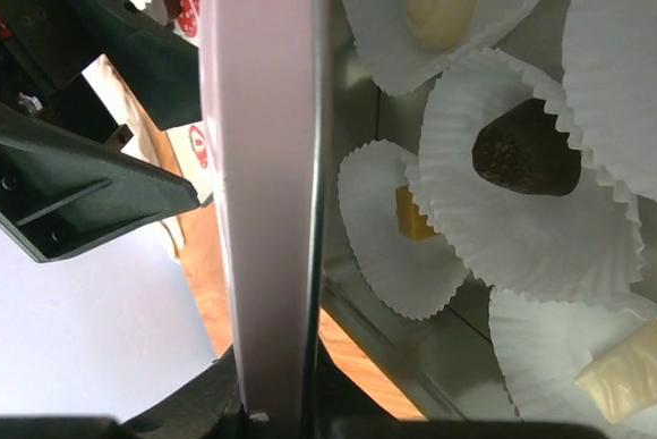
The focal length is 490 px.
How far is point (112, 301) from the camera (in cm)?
87.1
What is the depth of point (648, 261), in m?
0.150
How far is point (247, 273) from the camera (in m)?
0.070
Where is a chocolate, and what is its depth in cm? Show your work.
Position in the image: (525, 159)
Edge pixels: (498, 117), (548, 194)
Apparent size = sqrt((548 - 498)^2 + (194 - 117)^2) = 92 px
Real size ≈ 3.1 cm
Distance = focal length * real size / apparent size = 490 * 3.1 / 92 = 16.5 cm
